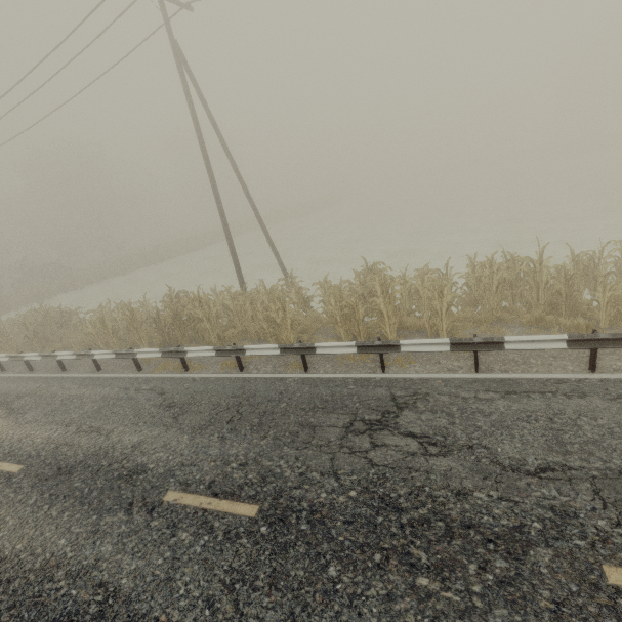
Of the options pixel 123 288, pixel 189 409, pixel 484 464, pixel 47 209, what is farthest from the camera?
pixel 47 209

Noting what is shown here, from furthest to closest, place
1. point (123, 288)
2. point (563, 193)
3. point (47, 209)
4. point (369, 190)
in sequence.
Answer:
point (369, 190) → point (47, 209) → point (123, 288) → point (563, 193)

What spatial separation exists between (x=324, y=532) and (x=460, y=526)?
1.72 meters

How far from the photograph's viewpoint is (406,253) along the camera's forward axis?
775 inches

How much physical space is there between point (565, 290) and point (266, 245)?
28.4 meters

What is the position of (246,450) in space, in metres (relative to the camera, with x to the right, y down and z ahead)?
(-1.20, 2.58, 6.14)

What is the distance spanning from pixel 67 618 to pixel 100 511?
1.54 m

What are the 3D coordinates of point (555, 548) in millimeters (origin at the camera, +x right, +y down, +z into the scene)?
(2707, 2627, 3709)

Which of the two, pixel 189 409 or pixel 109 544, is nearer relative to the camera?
pixel 109 544

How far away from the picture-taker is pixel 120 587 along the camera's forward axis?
171 inches

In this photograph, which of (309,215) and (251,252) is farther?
(309,215)

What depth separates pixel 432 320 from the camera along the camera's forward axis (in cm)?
908

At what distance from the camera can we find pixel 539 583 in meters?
3.47

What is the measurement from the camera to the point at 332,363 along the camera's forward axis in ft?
28.9

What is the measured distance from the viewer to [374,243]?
24096mm

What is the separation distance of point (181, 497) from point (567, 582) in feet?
16.9

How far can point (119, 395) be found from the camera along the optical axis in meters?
9.29

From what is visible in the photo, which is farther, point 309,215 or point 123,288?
point 309,215

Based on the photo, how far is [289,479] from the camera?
17.5 ft
